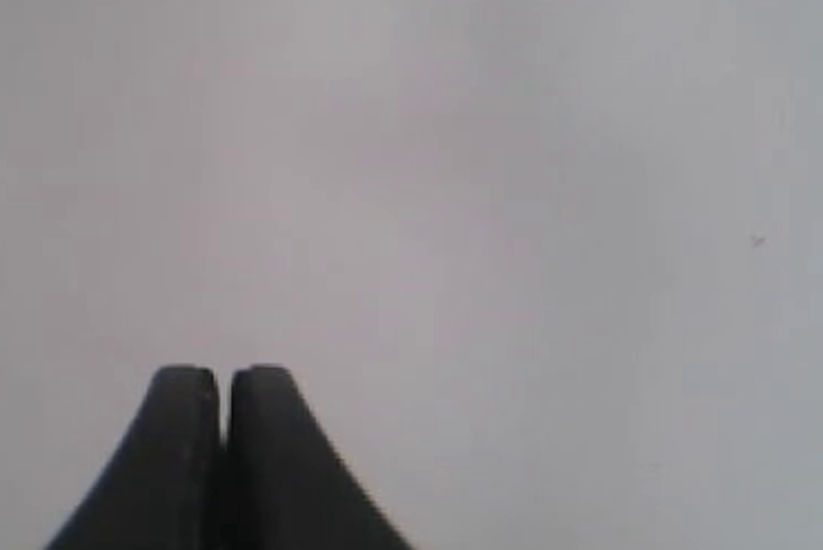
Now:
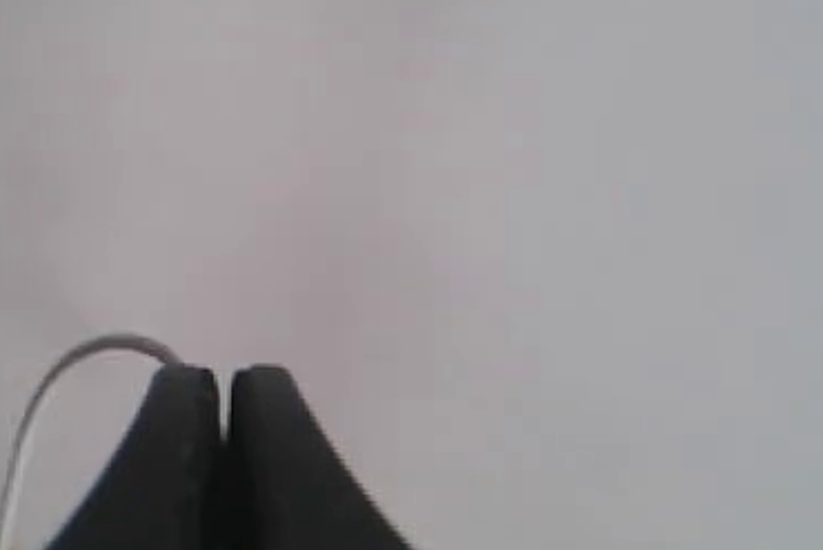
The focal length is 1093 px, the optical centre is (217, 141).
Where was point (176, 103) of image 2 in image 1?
[379, 368]
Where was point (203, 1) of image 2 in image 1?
[409, 249]
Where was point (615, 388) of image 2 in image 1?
out of view
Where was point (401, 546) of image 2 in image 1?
on the gripper
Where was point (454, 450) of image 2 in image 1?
out of view
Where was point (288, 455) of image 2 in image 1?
on the gripper
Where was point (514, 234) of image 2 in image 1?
out of view
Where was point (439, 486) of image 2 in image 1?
out of view
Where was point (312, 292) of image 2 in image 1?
out of view
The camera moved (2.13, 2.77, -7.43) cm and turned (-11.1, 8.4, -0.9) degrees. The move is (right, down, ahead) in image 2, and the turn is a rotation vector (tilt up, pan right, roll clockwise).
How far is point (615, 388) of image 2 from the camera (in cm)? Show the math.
Match in image 1: out of view, so can't triangulate
Depth by eye ≈ 59.6 cm
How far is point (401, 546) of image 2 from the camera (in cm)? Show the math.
Match in image 1: it moves with the camera, so can't triangulate
Depth by eye ≈ 8.2 cm
